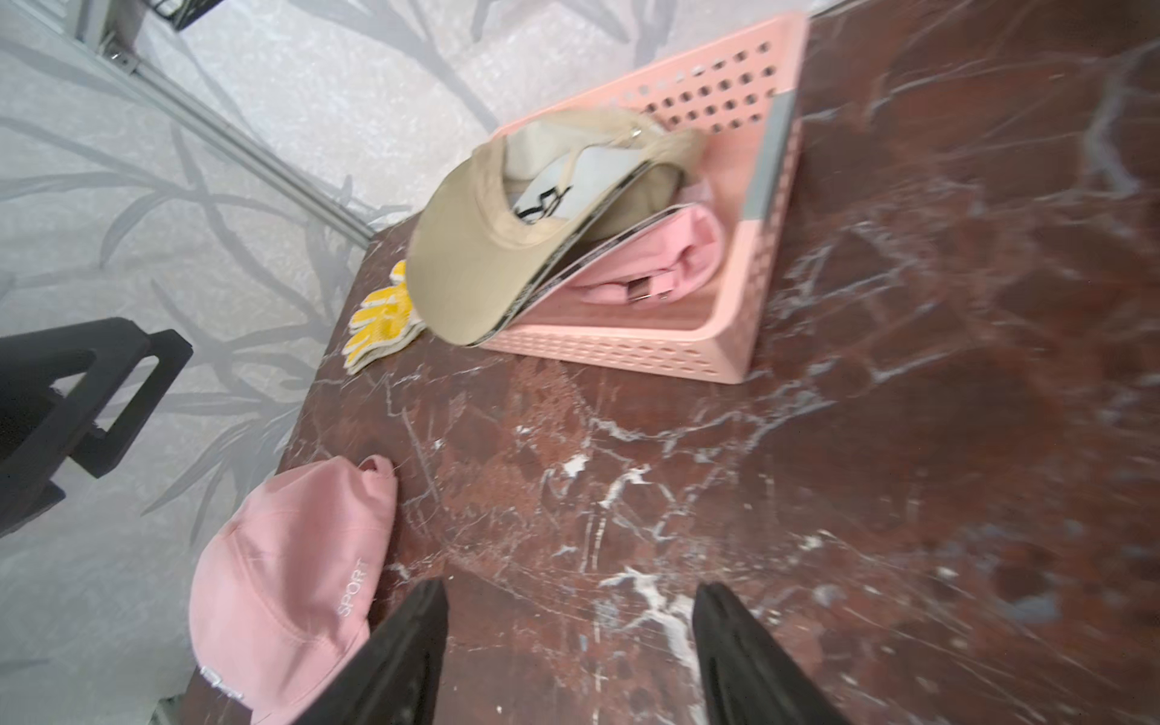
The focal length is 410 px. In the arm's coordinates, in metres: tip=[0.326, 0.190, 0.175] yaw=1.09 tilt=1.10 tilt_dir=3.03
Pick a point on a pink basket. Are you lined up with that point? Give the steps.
Pink basket: pixel (722, 89)
Going straight down, the gripper lands at: (753, 609)
Offset right in the picture ~ 0.056 m, ignoring height (the point only appears left of the landing spot because of the viewpoint)
Offset up in the picture ~ 0.314 m
Picture right, in the arm's axes = (cos(yaw), sin(yaw)) = (cos(1.09), sin(1.09)) = (0.462, 0.887)
Picture up, in the arm's axes = (-sin(yaw), cos(yaw)) = (-0.887, 0.462)
Move = offset right * picture right + offset up * picture up = 0.056 * (0.462, 0.887) + 0.314 * (-0.887, 0.462) = (-0.253, 0.195) m
New position = tip + move = (0.326, 0.190) + (-0.253, 0.195) = (0.073, 0.385) m
Length of the move = sqrt((-0.253)**2 + 0.195**2) = 0.319 m
Lined up (within 0.02 m)? 0.319 >= 0.02, so no
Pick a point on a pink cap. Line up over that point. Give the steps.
Pink cap: pixel (292, 562)
Going straight down, the gripper lands at: (753, 609)
Offset right in the picture ~ -0.332 m
Offset up in the picture ~ 0.030 m
Picture right, in the arm's axes = (cos(yaw), sin(yaw)) = (cos(1.09), sin(1.09)) = (0.462, 0.887)
Picture up, in the arm's axes = (-sin(yaw), cos(yaw)) = (-0.887, 0.462)
Move = offset right * picture right + offset up * picture up = -0.332 * (0.462, 0.887) + 0.030 * (-0.887, 0.462) = (-0.180, -0.281) m
New position = tip + move = (0.326, 0.190) + (-0.180, -0.281) = (0.146, -0.091) m
Length of the move = sqrt((-0.180)**2 + (-0.281)**2) = 0.334 m
Lined up already (within 0.02 m)? 0.334 >= 0.02, so no
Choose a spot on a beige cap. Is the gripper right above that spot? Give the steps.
Beige cap: pixel (481, 258)
Going straight down, the gripper lands at: (753, 609)
Offset right in the picture ~ -0.125 m
Offset up in the picture ~ 0.213 m
Picture right, in the arm's axes = (cos(yaw), sin(yaw)) = (cos(1.09), sin(1.09)) = (0.462, 0.887)
Picture up, in the arm's axes = (-sin(yaw), cos(yaw)) = (-0.887, 0.462)
Move = offset right * picture right + offset up * picture up = -0.125 * (0.462, 0.887) + 0.213 * (-0.887, 0.462) = (-0.247, -0.012) m
New position = tip + move = (0.326, 0.190) + (-0.247, -0.012) = (0.079, 0.178) m
Length of the move = sqrt((-0.247)**2 + (-0.012)**2) = 0.247 m
Lined up (within 0.02 m)? 0.247 >= 0.02, so no
